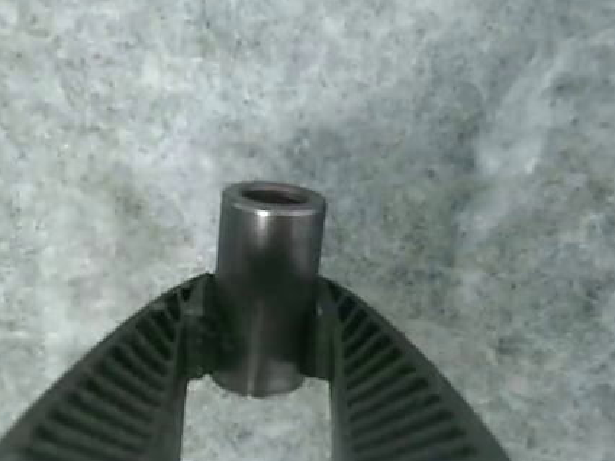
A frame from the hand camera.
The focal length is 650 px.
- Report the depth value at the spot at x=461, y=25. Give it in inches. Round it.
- ~5 inches
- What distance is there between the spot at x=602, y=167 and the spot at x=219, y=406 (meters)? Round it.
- ~0.09 meters
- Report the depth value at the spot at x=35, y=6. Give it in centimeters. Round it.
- ~14 centimeters
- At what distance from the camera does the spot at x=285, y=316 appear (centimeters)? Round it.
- ~12 centimeters
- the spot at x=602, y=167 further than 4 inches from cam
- Yes
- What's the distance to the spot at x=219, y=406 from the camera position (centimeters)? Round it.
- ~14 centimeters
